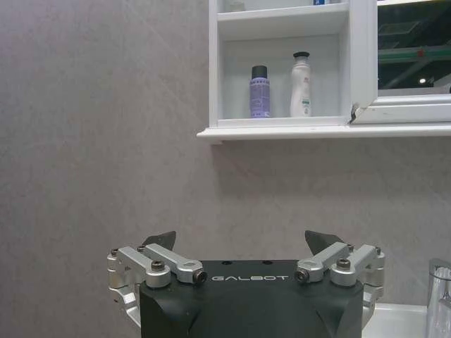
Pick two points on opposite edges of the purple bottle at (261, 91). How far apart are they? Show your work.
Physical span ≈ 4.1 cm
Opposite edges: (250, 92), (269, 91)
Span in the image = √((269 − 250)² + (92 − 91)²) = 19 px
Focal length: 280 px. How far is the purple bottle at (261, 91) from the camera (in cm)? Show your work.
Depth = focal length × physical span / span in the image = 280 × 4.1 / 19 = 60.4 cm
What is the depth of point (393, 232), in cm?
60.8
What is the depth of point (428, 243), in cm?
59.7
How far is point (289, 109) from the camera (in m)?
0.637
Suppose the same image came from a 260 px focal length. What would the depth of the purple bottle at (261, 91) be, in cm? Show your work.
Depth = focal length × physical span / span in the image = 260 × 4.1 / 19 = 56.1 cm
